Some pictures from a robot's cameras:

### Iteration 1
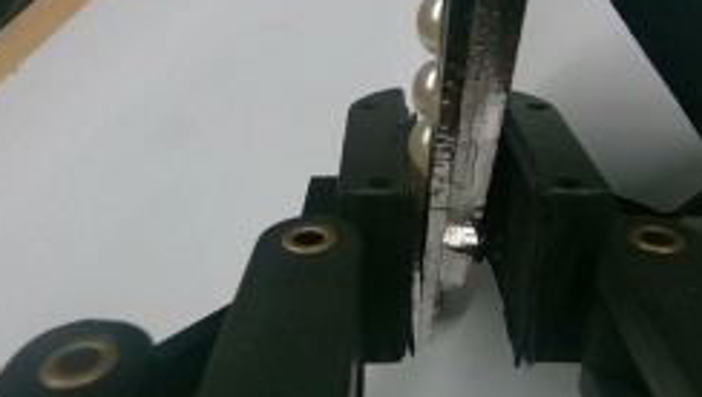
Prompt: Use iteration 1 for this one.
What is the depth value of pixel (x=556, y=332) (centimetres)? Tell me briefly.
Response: Somewhere near 9.0 centimetres.

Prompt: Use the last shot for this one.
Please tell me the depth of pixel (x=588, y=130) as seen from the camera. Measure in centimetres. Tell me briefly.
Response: Roughly 19.2 centimetres from the viewpoint.


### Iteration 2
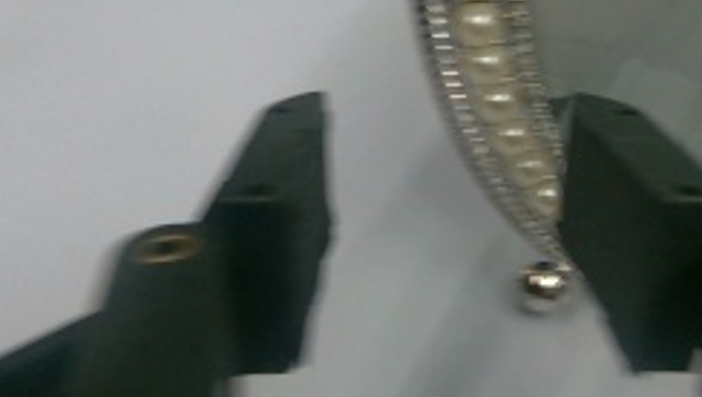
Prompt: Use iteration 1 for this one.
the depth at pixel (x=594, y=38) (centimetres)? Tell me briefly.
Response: 21.3 centimetres or so.

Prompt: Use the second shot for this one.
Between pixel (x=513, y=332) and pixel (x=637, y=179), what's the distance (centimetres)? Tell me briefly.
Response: Estimated: 6.9 centimetres.

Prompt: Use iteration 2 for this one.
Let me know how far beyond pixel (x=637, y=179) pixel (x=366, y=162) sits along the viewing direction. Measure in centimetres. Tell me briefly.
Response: It's 9.2 centimetres farther away.

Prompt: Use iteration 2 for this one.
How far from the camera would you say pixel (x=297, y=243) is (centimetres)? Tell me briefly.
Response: Its depth is about 8.4 centimetres.

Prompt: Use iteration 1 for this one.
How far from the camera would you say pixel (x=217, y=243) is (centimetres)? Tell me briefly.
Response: Approximately 22.1 centimetres.

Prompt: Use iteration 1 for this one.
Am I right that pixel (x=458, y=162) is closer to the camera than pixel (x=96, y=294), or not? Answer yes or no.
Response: Yes.

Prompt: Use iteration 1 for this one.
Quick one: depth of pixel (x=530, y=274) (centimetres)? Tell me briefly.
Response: Around 8.7 centimetres.

